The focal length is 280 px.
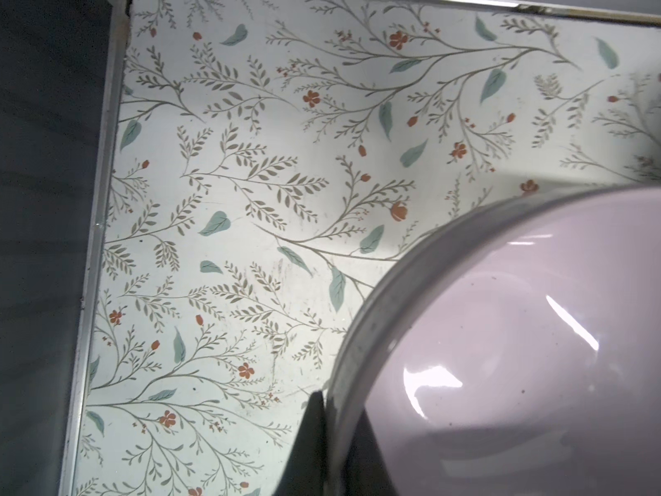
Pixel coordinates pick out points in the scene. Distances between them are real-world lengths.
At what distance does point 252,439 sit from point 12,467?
23.8 cm

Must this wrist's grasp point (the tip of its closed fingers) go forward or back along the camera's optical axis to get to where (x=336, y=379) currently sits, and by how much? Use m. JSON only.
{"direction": "back", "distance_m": 0.018}

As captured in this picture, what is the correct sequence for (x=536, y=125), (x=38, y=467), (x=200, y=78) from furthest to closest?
1. (x=38, y=467)
2. (x=200, y=78)
3. (x=536, y=125)

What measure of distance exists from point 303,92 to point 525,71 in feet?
0.66

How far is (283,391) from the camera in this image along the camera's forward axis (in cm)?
26.6

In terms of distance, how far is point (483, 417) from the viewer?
12.6cm

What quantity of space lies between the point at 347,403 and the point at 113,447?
0.34 m

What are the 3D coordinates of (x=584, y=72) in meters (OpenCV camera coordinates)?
(0.225, -0.146, 0.244)

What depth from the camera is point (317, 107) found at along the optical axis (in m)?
0.26

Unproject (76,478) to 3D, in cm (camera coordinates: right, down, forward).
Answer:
(-25.7, 21.7, 28.4)

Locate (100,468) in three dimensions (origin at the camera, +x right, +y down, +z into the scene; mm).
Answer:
(-230, 206, 280)

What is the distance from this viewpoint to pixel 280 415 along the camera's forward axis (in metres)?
0.27

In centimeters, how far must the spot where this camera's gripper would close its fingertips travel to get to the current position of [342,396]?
3.1

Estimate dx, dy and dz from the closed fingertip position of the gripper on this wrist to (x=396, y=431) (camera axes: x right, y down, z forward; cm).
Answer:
(2.8, 2.1, 2.3)

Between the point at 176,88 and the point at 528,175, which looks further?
the point at 176,88

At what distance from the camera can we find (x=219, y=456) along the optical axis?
271 mm

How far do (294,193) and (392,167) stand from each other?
0.09 m

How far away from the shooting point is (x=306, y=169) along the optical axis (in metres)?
0.26

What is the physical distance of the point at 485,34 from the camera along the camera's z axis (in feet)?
0.82

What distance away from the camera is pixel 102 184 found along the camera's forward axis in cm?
28.1

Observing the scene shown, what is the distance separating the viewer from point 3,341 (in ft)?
0.84

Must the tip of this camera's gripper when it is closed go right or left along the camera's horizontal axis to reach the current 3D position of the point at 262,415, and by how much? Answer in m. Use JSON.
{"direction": "left", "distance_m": 0.065}

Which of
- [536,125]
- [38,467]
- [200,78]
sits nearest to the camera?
[536,125]

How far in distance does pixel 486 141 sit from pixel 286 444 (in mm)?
323

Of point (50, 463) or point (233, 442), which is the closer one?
point (233, 442)

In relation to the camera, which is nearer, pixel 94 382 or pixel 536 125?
pixel 536 125

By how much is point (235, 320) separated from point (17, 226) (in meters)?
0.21
